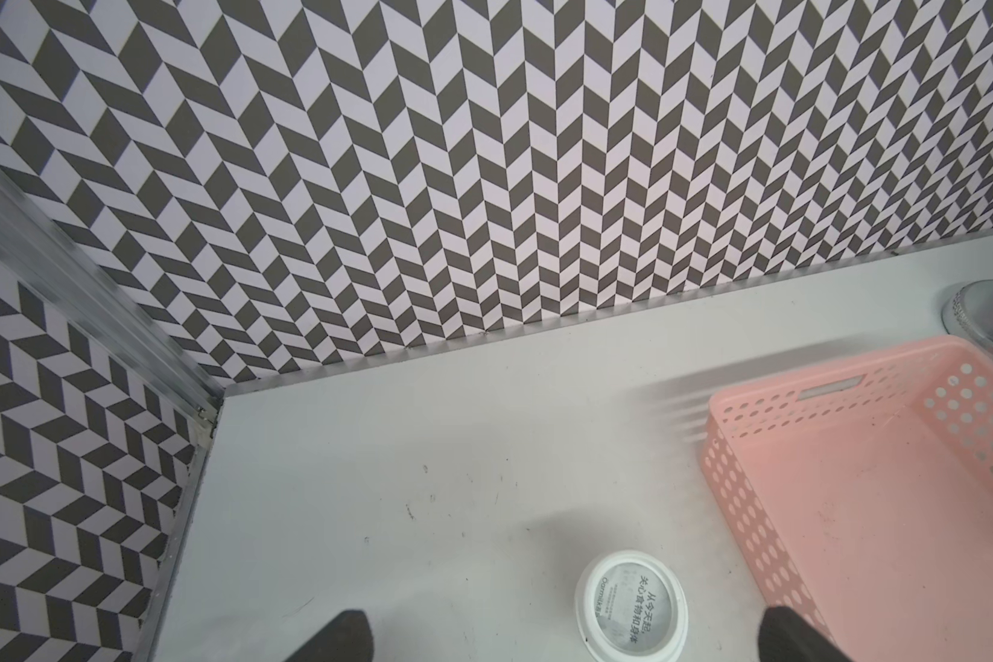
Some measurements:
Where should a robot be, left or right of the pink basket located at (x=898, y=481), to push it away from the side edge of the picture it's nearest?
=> right
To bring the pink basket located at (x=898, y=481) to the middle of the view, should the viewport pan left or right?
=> right
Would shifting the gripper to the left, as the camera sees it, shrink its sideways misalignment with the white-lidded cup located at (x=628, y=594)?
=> no
